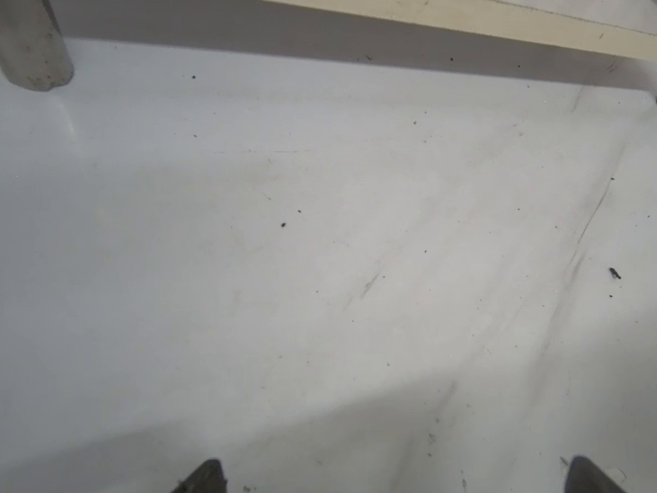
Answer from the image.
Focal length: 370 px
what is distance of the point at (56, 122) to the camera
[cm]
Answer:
16.9 centimeters
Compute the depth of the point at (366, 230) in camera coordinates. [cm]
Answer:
17.2 centimeters
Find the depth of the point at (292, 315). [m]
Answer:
0.146 meters
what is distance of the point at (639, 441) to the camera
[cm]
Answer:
14.3 centimeters
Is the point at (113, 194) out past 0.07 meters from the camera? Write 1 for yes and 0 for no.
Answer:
1
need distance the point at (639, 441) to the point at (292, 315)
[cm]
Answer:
16.4 centimeters
